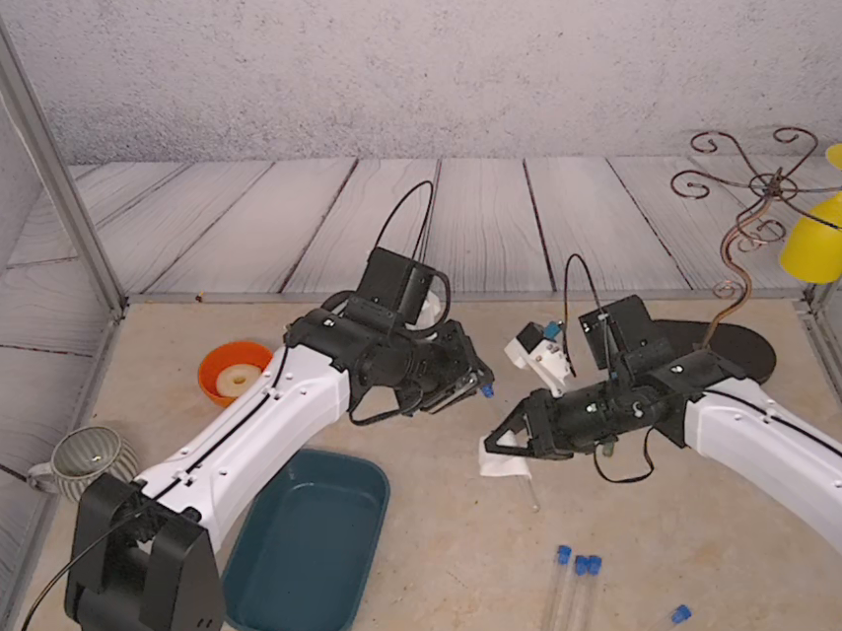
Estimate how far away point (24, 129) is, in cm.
100.0
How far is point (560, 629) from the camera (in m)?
0.878
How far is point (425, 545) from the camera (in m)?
0.953
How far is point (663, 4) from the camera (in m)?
0.918
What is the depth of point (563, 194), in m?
1.134
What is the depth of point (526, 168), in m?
1.098
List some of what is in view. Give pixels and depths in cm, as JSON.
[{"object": "teal plastic tray", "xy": [302, 559], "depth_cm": 94.0}, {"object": "yellow plastic goblet", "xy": [816, 246], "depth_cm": 98.8}, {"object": "black metal cup stand", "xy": [770, 194], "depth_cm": 92.0}]
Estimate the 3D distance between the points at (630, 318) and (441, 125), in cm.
48.0
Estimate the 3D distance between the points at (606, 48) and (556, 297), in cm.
43.1
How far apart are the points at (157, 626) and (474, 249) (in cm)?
84.4
